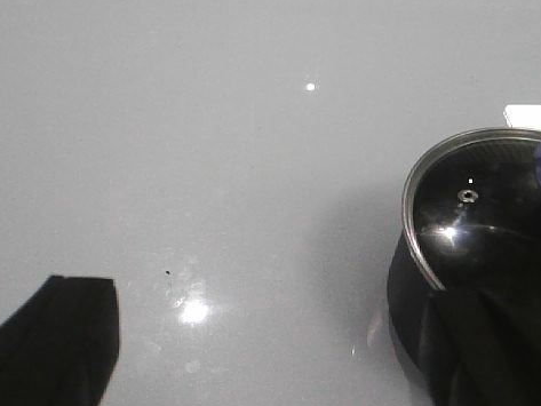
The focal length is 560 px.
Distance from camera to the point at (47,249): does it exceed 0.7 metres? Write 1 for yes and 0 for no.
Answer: 0
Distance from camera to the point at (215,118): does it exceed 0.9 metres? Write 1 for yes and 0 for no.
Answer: 0
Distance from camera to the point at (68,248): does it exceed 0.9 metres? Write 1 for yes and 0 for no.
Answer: 0
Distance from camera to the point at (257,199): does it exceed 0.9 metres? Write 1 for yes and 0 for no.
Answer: 0
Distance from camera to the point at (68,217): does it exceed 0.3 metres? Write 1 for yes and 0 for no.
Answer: 1
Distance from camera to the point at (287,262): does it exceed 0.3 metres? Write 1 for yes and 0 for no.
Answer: 1
